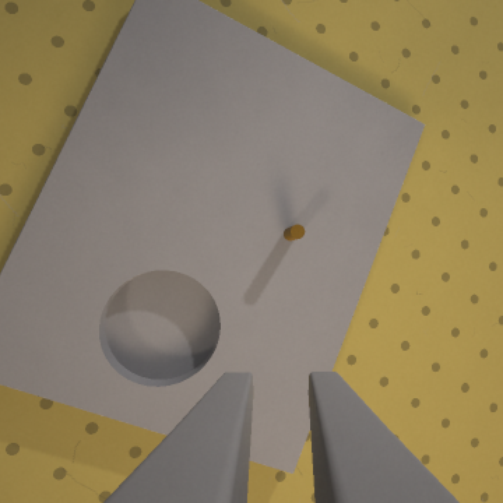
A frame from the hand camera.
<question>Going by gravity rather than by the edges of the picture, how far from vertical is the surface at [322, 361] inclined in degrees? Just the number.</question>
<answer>90</answer>
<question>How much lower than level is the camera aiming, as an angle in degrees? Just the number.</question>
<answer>83</answer>
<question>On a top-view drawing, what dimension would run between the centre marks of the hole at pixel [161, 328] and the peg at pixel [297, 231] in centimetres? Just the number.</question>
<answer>6.6</answer>
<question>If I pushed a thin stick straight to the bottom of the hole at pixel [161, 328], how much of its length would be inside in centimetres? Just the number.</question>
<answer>0.9</answer>
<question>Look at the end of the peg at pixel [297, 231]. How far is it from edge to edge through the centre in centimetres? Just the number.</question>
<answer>0.6</answer>
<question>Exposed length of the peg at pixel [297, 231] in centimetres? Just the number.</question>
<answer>1.4</answer>
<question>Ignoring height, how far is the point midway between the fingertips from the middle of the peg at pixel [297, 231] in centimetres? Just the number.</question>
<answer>4.5</answer>
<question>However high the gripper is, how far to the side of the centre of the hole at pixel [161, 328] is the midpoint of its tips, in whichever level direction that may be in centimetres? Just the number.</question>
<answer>3.5</answer>
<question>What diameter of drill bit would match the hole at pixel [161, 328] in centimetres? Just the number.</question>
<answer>4.7</answer>
